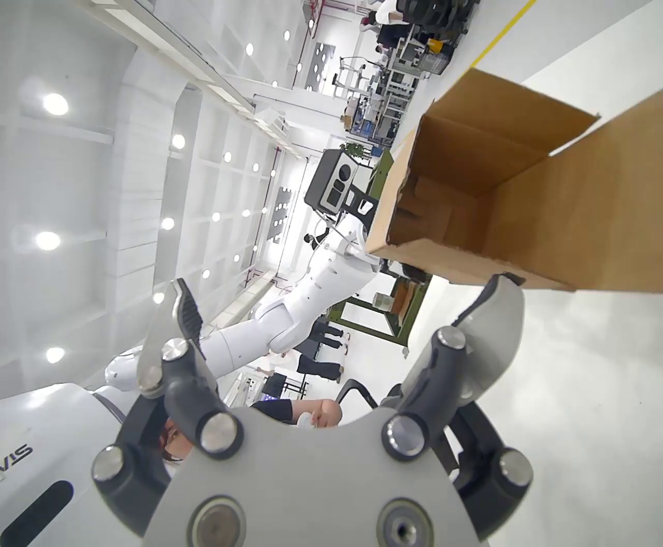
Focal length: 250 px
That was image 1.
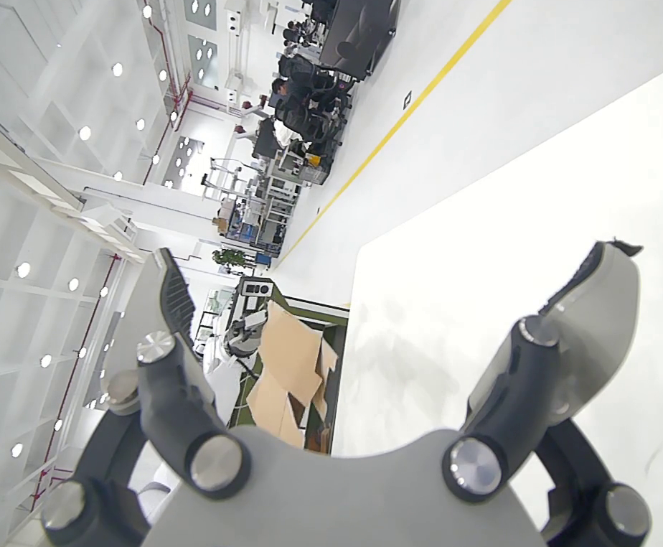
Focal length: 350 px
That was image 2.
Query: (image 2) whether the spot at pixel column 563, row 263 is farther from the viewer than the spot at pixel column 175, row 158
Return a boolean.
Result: false
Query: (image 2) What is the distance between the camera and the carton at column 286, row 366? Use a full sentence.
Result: The carton at column 286, row 366 appears at a camera distance of 0.48 meters.
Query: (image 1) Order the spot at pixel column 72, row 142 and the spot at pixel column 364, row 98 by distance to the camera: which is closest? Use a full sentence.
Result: In the depth comparison of the spot at pixel column 72, row 142 and the spot at pixel column 364, row 98, the closer one is the spot at pixel column 72, row 142.
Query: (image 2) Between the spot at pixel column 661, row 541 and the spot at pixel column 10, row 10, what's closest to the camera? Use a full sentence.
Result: The spot at pixel column 661, row 541 and the spot at pixel column 10, row 10 differ in depth, and the closer of them is the spot at pixel column 661, row 541.
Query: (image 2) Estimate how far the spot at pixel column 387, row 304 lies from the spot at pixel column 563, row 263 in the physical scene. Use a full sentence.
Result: The 3D distance between the spot at pixel column 563, row 263 and the spot at pixel column 387, row 304 comes to 0.39 meters.
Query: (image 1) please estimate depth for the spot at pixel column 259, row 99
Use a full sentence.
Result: The scene depth at the spot at pixel column 259, row 99 is 4.91 meters.
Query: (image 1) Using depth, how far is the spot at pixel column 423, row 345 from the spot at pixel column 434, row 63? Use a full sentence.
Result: From the spot at pixel column 423, row 345 to the spot at pixel column 434, row 63 it is 3.86 meters.
